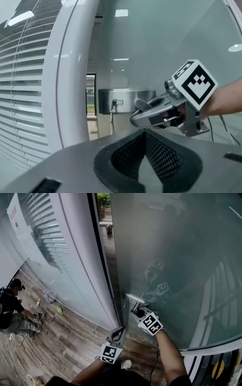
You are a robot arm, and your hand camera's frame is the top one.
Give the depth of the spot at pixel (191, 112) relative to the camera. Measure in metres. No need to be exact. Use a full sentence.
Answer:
The camera sees the spot at pixel (191, 112) at a depth of 0.13 m.
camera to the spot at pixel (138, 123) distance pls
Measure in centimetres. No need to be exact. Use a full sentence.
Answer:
The distance from the camera to the spot at pixel (138, 123) is 20 cm.
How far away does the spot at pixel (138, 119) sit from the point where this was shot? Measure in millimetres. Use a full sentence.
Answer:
The distance from the camera to the spot at pixel (138, 119) is 195 mm.
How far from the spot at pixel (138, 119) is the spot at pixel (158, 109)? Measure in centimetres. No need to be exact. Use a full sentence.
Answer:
The spot at pixel (158, 109) and the spot at pixel (138, 119) are 5 cm apart.
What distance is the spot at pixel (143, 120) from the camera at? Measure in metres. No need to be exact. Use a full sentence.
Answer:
The spot at pixel (143, 120) is at a depth of 0.19 m.
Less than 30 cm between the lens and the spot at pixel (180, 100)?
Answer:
Yes
